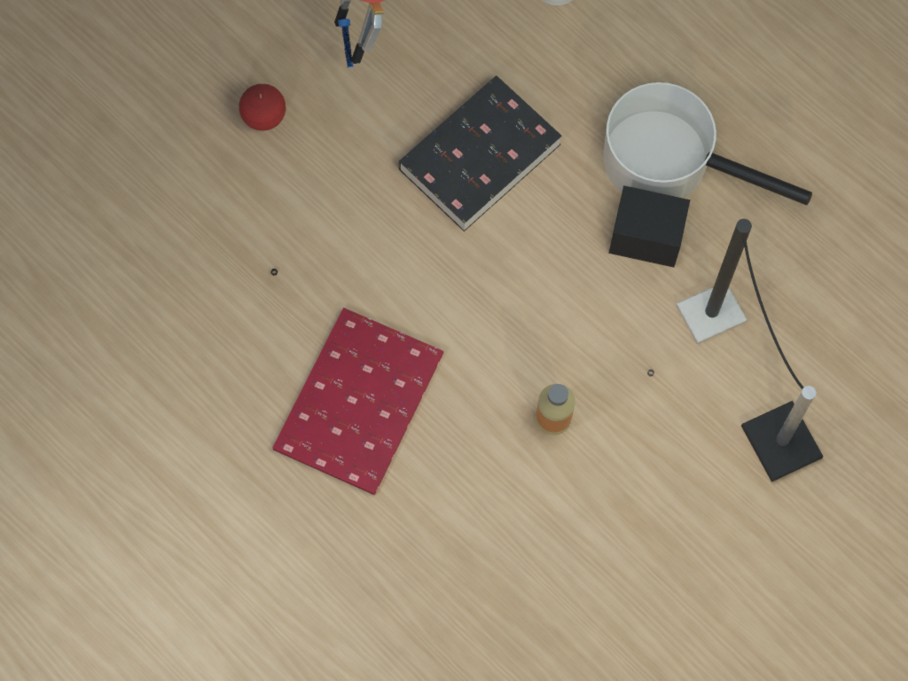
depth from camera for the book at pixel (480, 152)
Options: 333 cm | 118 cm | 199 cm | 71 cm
333 cm
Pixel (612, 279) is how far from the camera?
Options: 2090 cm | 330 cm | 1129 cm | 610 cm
330 cm
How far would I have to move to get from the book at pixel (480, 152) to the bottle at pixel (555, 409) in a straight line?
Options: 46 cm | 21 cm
46 cm
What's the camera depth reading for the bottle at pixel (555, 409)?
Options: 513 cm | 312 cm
312 cm
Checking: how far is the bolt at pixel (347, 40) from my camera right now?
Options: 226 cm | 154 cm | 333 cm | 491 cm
333 cm
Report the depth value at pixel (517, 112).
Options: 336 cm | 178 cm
336 cm
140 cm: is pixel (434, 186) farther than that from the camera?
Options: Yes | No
Yes
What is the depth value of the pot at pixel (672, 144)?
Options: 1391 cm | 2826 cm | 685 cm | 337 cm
337 cm
